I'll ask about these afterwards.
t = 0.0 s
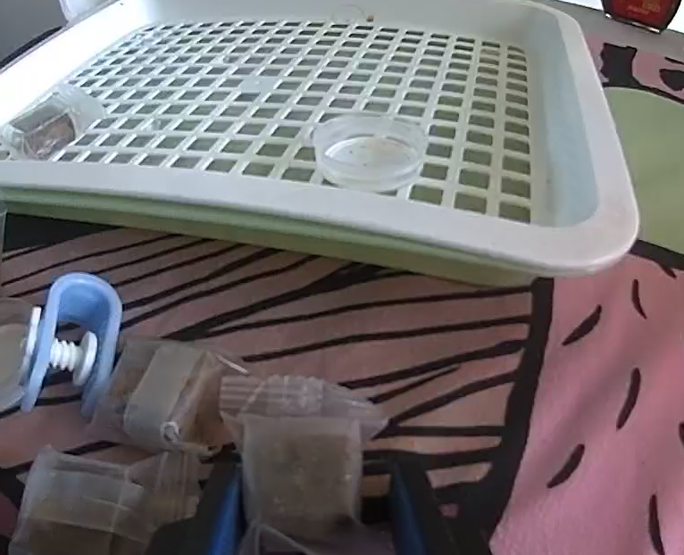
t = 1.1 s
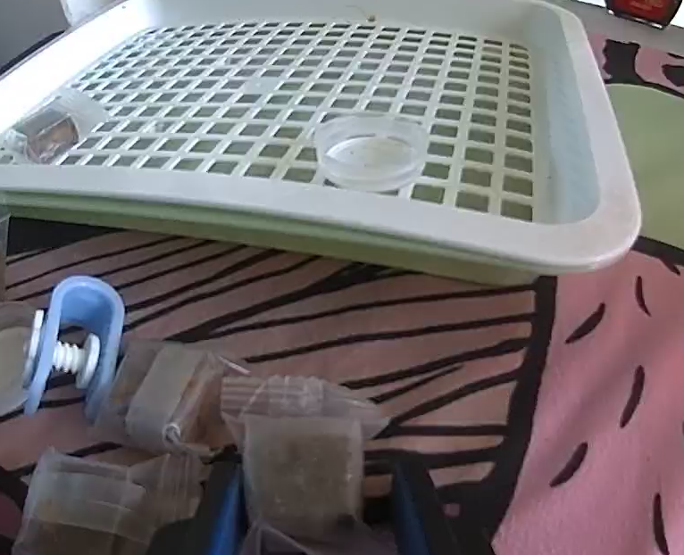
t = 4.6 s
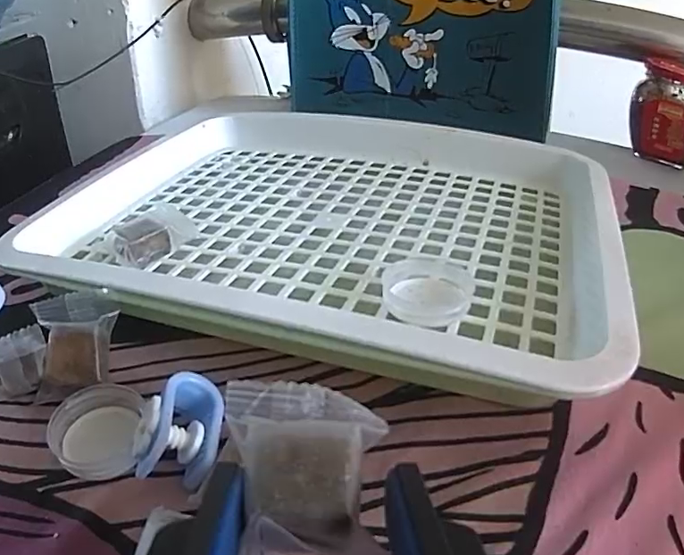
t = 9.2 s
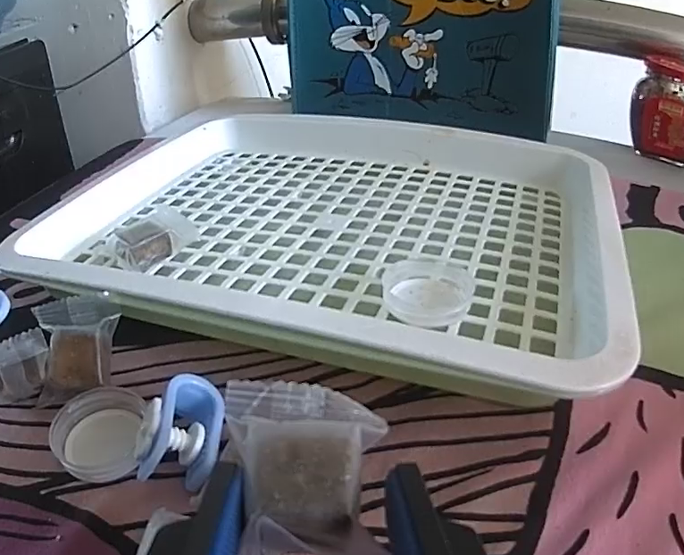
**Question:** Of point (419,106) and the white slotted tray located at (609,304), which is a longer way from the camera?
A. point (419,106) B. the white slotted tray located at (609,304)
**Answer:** A. point (419,106)

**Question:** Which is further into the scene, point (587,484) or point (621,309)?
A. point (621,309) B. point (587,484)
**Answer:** A. point (621,309)

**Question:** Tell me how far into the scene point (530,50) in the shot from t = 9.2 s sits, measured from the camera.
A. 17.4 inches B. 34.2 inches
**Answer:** A. 17.4 inches

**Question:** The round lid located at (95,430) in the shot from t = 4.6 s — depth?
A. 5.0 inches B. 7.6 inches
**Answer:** B. 7.6 inches

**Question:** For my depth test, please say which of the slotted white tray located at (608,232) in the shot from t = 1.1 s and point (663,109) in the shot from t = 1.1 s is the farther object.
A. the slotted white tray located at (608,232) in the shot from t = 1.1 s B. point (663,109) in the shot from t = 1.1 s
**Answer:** B. point (663,109) in the shot from t = 1.1 s

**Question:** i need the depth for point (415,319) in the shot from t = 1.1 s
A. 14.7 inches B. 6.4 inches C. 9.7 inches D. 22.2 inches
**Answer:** B. 6.4 inches

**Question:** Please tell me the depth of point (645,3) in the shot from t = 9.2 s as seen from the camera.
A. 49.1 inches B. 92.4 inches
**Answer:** A. 49.1 inches

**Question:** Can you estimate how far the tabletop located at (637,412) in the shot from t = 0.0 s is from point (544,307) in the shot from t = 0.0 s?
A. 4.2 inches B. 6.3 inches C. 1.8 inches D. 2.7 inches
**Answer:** C. 1.8 inches

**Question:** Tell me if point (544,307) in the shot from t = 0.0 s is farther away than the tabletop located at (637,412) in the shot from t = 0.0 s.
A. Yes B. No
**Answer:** A. Yes

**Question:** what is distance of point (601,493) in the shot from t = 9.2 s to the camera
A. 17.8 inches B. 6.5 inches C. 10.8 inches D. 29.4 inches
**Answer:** B. 6.5 inches

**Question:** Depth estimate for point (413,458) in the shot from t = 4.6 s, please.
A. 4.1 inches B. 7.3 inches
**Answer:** B. 7.3 inches

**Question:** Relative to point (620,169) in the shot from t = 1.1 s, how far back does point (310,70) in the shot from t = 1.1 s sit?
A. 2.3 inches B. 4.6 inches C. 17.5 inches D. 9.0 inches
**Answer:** B. 4.6 inches

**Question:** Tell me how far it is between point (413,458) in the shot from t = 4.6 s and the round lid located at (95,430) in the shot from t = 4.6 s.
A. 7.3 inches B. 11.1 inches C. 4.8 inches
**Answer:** C. 4.8 inches

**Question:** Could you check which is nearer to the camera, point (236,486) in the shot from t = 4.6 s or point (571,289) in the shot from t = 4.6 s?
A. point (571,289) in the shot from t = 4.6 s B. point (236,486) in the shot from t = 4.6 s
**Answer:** B. point (236,486) in the shot from t = 4.6 s

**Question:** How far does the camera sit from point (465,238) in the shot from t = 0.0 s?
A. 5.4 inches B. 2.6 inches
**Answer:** A. 5.4 inches

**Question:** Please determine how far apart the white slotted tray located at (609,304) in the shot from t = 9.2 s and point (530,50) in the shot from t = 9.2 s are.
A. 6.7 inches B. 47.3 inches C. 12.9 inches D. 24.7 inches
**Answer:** C. 12.9 inches

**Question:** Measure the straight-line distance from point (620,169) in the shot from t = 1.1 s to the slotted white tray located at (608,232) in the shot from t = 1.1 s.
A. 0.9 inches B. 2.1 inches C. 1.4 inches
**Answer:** C. 1.4 inches

